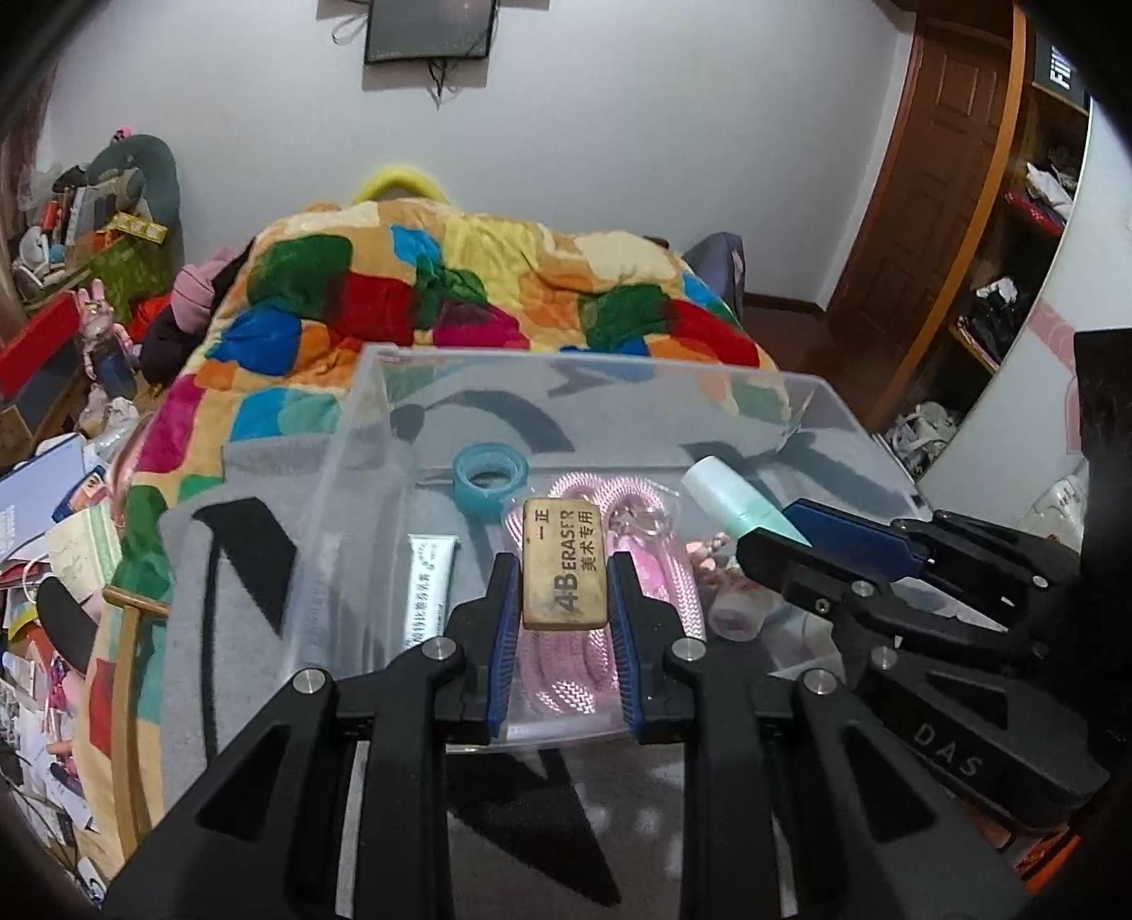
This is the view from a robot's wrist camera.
To place the white tube at the small pink bottle, the robot would have to move it horizontally to the right in the image.
The move from the small pink bottle located at x=736, y=616 to the blue tape roll located at x=485, y=478 in camera left/right, up/down and forward/back is 4.5 inches left, 2.2 inches up and 2.1 inches forward.
